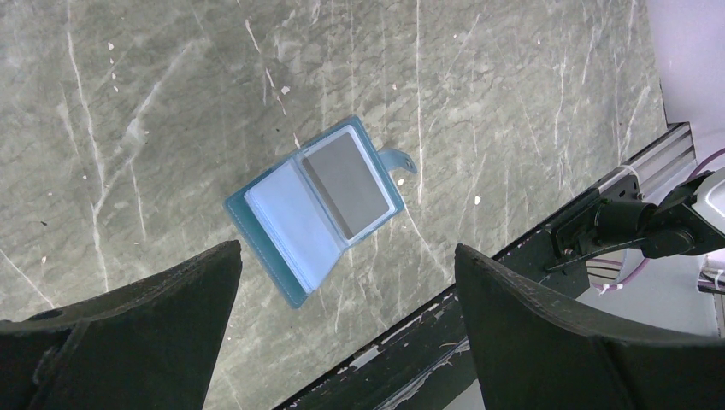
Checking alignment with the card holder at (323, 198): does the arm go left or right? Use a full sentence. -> Measured against the claw, the card holder at (323, 198) lies left.
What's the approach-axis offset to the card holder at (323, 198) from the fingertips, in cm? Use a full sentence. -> Measured along the approach axis, the fingertips are short of the card holder at (323, 198) by 13.2 centimetres.
